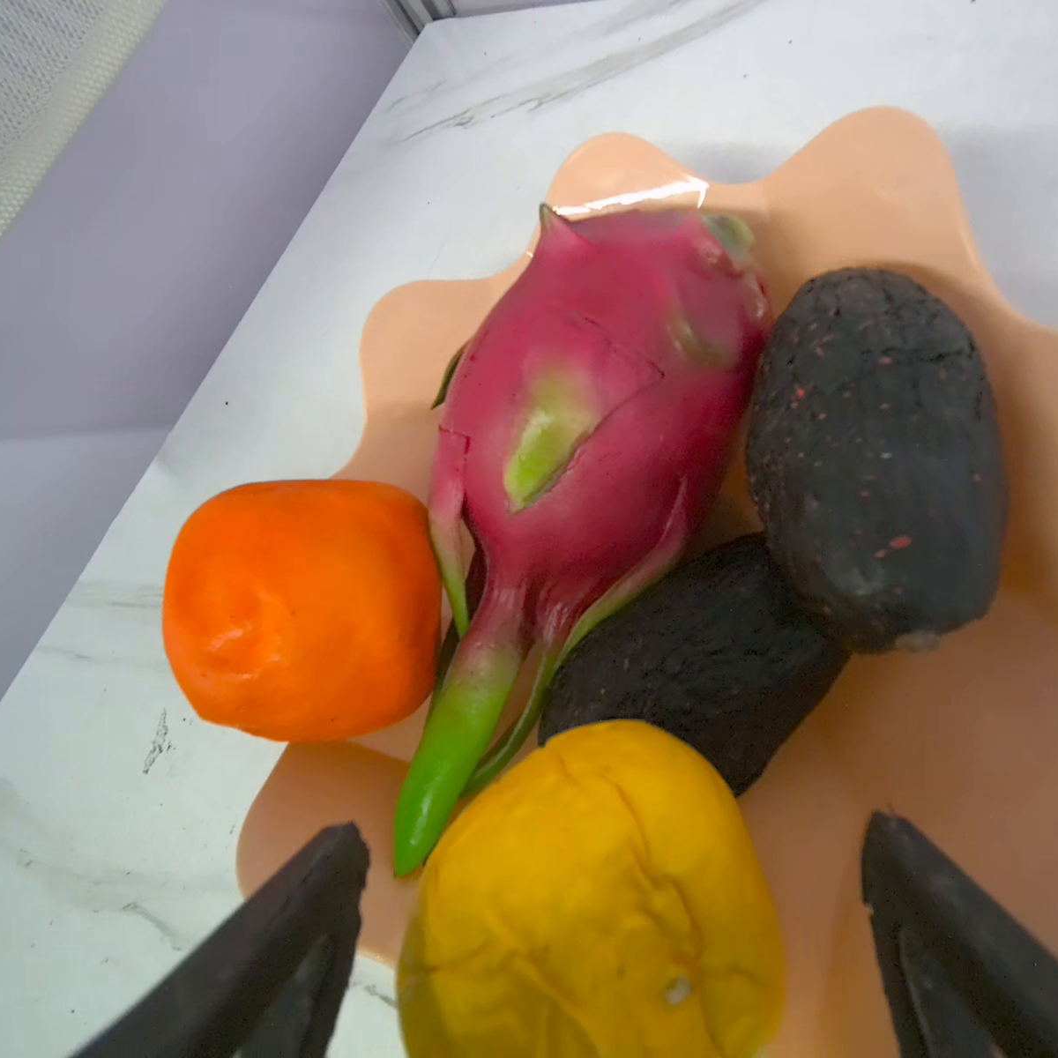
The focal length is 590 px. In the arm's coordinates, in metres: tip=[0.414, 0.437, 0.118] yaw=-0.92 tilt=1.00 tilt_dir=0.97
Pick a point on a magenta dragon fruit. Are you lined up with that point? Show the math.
Magenta dragon fruit: at (593, 394)
Going straight down, the gripper lands at: (608, 857)
Gap right in the picture ~ -0.006 m
Gap up in the picture ~ 0.090 m
Picture right, in the arm's axes = (cos(yaw), sin(yaw)) = (cos(-0.92), sin(-0.92)) = (0.606, -0.796)
Picture up, in the arm's axes = (-sin(yaw), cos(yaw)) = (0.796, 0.606)
Move = gap right * picture right + gap up * picture up = -0.006 * (0.606, -0.796) + 0.090 * (0.796, 0.606) = (0.068, 0.059) m
Goal = tip + move = (0.414, 0.437) + (0.068, 0.059) = (0.482, 0.496) m
Distance to move = sqrt(0.068**2 + 0.059**2) = 0.090 m
Lined up (within 0.02 m)? 0.090 >= 0.02, so no
